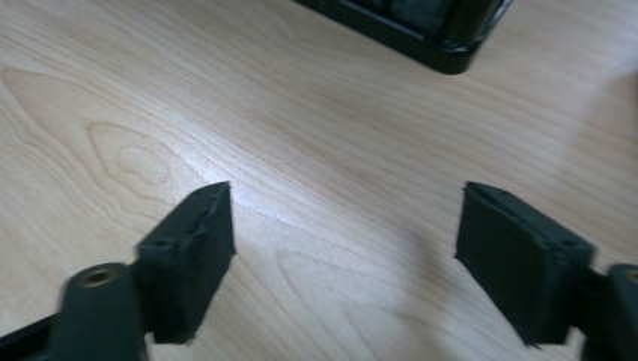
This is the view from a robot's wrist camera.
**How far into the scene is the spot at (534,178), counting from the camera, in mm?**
128 millimetres

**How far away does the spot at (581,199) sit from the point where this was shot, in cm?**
12.4 centimetres

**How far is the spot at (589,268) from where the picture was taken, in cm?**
6.1 centimetres

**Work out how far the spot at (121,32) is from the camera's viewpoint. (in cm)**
16.0 centimetres

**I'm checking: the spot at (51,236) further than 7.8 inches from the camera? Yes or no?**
no

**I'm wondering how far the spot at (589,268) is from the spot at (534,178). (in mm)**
77 millimetres

